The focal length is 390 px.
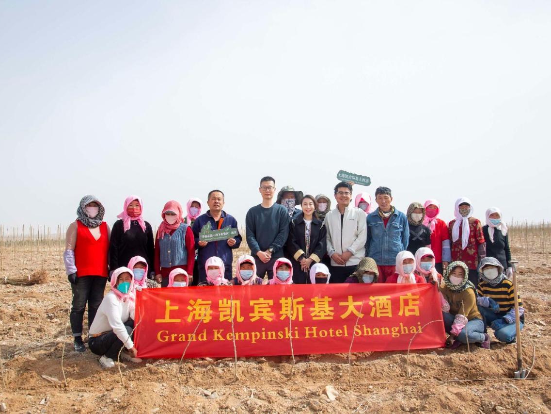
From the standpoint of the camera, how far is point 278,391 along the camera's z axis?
3629 mm

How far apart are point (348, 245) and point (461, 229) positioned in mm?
1801

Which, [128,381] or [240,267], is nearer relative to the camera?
[128,381]

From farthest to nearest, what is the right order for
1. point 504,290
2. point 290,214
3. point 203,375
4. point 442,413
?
point 290,214
point 504,290
point 203,375
point 442,413

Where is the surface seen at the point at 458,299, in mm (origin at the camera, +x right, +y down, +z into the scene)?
(2220, 1120, 4806)

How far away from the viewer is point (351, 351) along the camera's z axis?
439 centimetres

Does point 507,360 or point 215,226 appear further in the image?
point 215,226

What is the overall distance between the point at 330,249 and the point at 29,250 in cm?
2247

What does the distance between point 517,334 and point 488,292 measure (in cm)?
108

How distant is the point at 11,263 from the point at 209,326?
13.6 metres

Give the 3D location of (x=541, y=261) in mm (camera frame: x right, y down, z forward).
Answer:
(9439, 1934, 14152)

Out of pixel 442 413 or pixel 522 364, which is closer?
pixel 442 413

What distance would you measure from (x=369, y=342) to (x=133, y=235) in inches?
124

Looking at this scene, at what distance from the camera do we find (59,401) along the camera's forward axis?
11.1 feet

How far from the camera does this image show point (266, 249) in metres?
5.45

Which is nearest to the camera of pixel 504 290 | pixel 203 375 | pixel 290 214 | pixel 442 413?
pixel 442 413

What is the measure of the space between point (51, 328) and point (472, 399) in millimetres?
5646

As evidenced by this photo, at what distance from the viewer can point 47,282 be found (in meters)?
10.1

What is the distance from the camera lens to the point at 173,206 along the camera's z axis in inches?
205

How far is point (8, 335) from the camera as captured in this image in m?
5.41

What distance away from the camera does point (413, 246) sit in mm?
5785

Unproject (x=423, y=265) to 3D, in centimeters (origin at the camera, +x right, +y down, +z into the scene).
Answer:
(188, 75, 501)

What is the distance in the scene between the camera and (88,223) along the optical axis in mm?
4746
